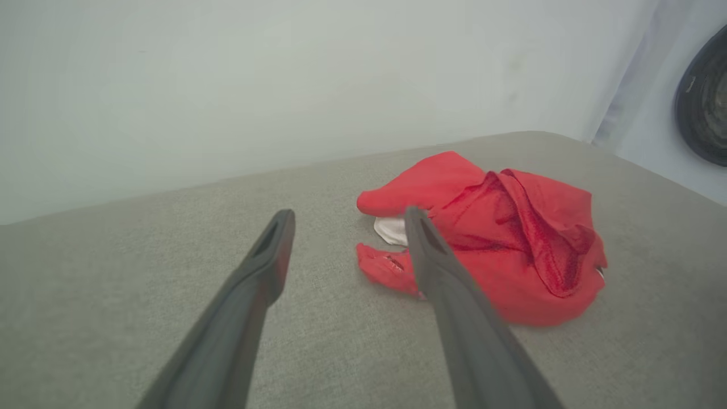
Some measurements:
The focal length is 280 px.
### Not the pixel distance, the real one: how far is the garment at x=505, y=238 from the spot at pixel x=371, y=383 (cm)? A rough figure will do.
Roughly 14 centimeters.

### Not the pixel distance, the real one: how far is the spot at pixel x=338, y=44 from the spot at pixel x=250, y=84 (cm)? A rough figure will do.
Roughly 18 centimeters.

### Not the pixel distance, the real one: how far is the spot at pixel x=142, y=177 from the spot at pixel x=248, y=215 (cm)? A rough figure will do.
Roughly 35 centimeters.

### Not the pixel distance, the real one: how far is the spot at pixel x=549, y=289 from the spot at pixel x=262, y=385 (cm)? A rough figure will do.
Roughly 21 centimeters.

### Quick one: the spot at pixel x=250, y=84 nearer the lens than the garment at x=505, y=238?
No.

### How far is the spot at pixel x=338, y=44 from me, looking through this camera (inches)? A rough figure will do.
Roughly 21 inches.

